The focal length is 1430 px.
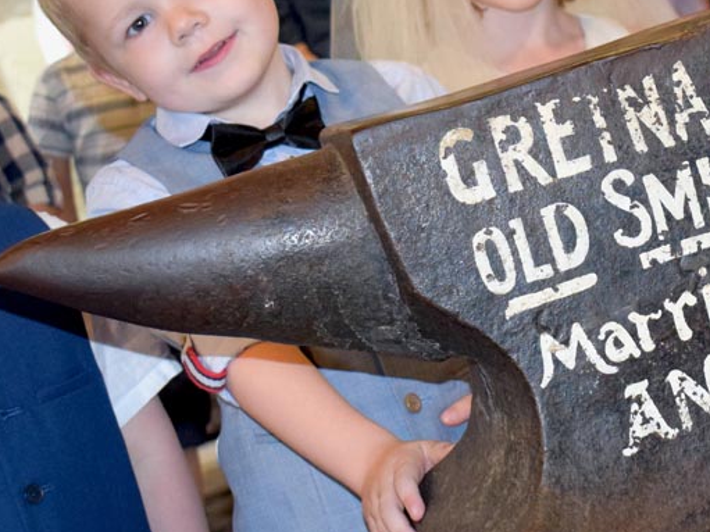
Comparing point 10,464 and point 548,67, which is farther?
point 10,464

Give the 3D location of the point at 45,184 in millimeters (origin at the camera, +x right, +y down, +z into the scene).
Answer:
(-725, -197, 3499)

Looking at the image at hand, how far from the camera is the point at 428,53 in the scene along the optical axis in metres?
2.22

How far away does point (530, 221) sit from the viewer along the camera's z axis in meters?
1.27

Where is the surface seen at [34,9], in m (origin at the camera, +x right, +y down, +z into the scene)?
(-0.86, -0.70, 3.98)

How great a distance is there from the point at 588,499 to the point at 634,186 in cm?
29

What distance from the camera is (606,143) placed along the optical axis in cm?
126

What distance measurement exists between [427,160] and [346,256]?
0.39 ft

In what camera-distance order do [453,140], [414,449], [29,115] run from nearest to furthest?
[453,140] → [414,449] → [29,115]

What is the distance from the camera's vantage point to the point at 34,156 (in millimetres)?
3579

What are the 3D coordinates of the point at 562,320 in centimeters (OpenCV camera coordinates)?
(19, 5, 129)

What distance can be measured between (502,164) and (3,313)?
75 cm

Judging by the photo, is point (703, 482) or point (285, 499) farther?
point (285, 499)

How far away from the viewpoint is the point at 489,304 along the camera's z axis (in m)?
1.28

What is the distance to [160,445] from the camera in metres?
1.85

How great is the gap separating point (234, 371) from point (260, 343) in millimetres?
43

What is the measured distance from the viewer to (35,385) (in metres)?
1.75

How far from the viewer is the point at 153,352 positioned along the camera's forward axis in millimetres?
1842

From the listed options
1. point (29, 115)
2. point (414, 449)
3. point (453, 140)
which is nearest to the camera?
point (453, 140)

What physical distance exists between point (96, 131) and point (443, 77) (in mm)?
1671

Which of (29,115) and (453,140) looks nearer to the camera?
(453,140)

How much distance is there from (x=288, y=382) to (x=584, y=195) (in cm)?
49

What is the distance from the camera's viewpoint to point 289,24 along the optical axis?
3503 millimetres
